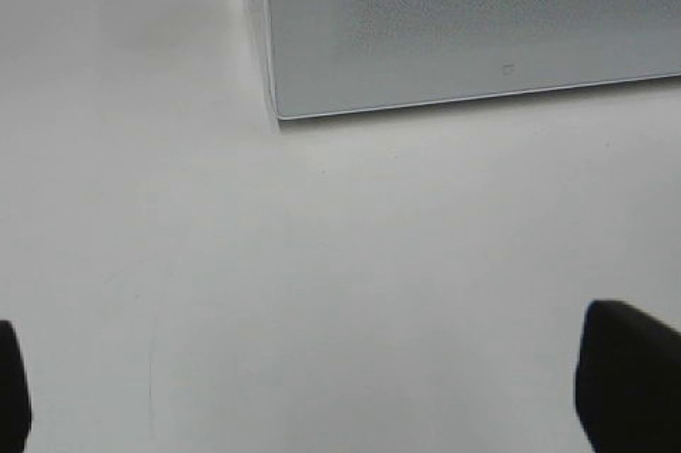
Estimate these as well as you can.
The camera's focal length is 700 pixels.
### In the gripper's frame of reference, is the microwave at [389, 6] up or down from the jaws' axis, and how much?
3.8 centimeters up

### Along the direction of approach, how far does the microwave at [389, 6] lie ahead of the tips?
approx. 38.4 centimeters

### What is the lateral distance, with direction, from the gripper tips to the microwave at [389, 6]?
6.2 centimeters to the right

